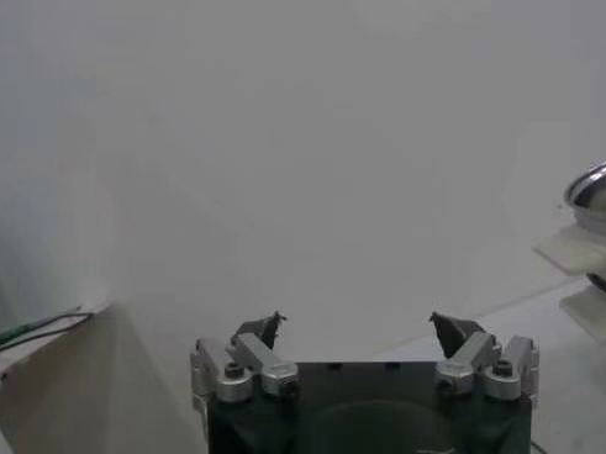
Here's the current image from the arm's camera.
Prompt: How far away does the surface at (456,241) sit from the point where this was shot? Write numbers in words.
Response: sixty-six centimetres

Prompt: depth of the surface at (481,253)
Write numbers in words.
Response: sixty-six centimetres

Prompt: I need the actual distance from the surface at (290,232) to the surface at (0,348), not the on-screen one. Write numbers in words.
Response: forty-five centimetres

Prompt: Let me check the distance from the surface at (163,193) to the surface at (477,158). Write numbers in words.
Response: fifty-two centimetres

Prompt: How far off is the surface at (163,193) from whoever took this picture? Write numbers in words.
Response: sixty-nine centimetres

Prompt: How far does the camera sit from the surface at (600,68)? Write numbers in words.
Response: fifty-eight centimetres

